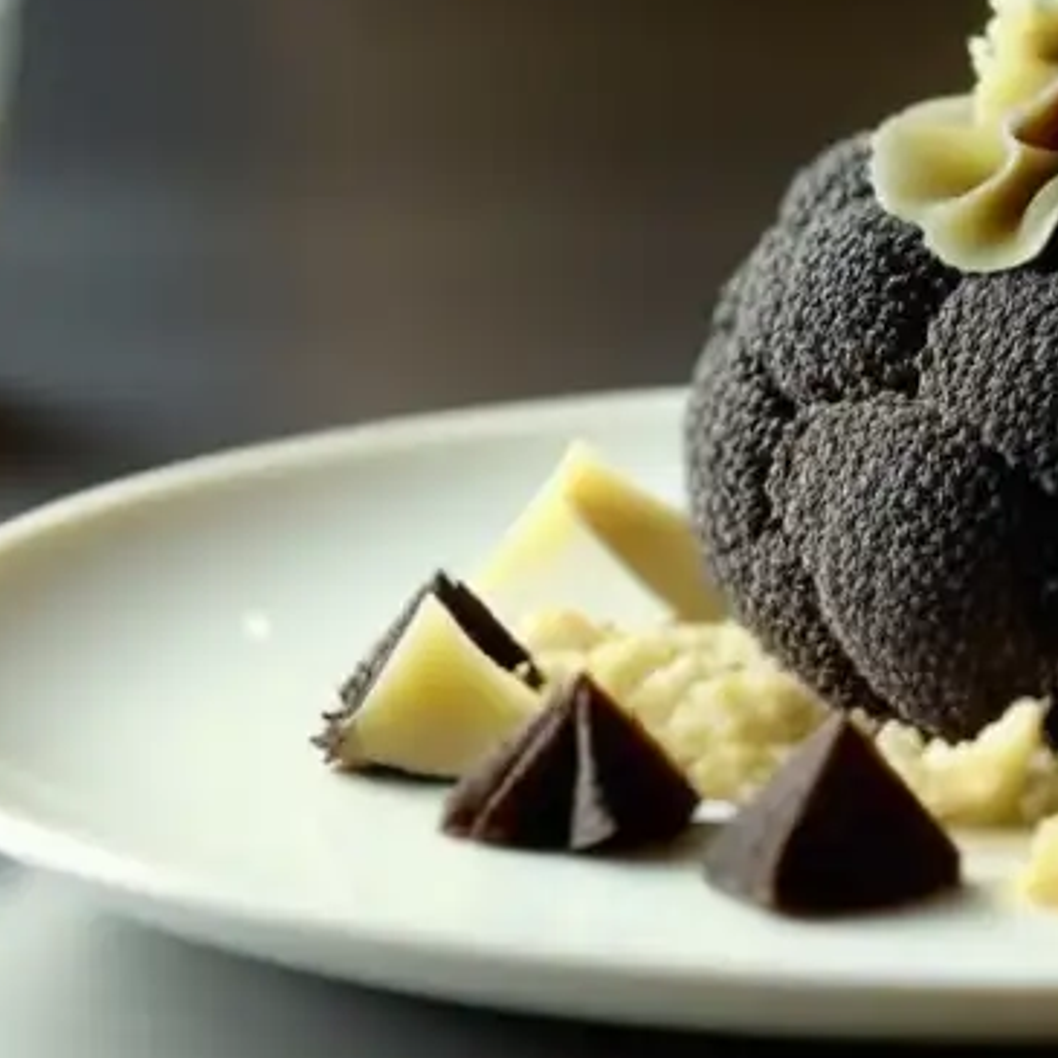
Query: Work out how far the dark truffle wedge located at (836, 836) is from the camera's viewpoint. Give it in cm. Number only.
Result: 66.7
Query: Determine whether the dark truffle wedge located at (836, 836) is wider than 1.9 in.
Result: Nope.
